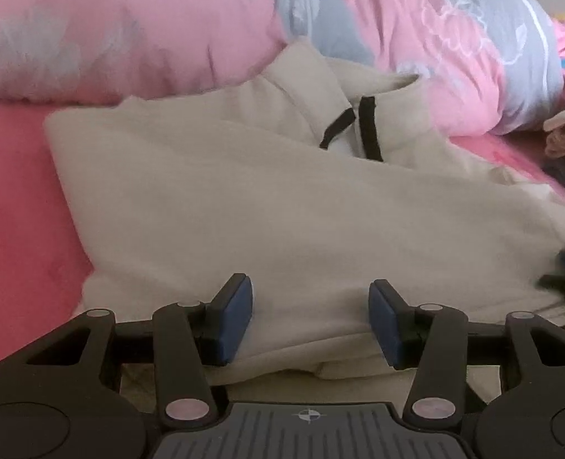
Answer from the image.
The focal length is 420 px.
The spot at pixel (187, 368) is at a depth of 7.8 cm.
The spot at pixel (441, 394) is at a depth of 6.6 cm.
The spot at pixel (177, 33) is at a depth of 31.5 cm.
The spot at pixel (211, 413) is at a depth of 6.5 cm.
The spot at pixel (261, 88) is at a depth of 31.6 cm.
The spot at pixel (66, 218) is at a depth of 19.1 cm.
